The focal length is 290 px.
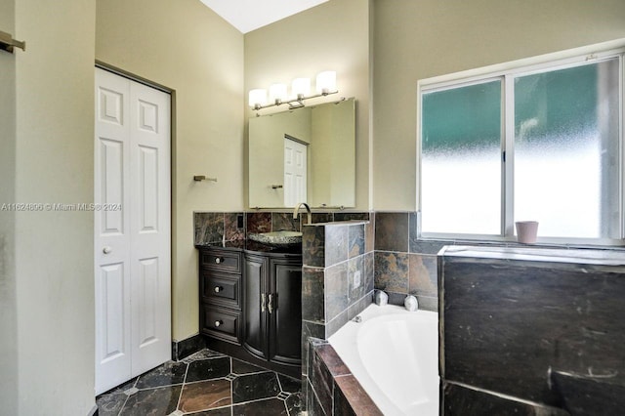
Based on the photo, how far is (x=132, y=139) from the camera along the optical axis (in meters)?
2.05

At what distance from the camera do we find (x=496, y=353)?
1.04ft

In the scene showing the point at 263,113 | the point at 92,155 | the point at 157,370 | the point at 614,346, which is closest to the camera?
the point at 614,346

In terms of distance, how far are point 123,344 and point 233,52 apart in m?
2.67

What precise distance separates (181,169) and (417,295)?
2.11m

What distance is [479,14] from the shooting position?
2.02 metres

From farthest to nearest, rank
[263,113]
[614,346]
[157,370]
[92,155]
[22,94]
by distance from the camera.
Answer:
[263,113], [157,370], [92,155], [22,94], [614,346]

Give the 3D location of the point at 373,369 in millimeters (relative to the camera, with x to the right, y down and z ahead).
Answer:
(328, 869, 1555)

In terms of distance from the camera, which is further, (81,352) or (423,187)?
(423,187)

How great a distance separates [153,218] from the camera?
2.18 meters

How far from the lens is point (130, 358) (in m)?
2.02

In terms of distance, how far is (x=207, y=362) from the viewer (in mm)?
2277

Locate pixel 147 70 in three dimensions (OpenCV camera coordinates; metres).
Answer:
(-1.19, -0.99, 2.09)

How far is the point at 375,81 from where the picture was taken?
240 cm

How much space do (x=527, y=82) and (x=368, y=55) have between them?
3.77 ft

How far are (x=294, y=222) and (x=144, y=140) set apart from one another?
4.51 feet

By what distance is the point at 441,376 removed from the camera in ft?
1.12

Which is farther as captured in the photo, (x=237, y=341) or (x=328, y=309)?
(x=237, y=341)

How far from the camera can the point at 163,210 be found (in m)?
2.25

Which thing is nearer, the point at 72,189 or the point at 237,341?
the point at 72,189

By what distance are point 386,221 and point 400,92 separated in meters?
1.04

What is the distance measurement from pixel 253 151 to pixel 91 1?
1.60 meters

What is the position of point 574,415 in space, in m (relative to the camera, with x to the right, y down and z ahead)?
(0.25, 0.20, 0.27)
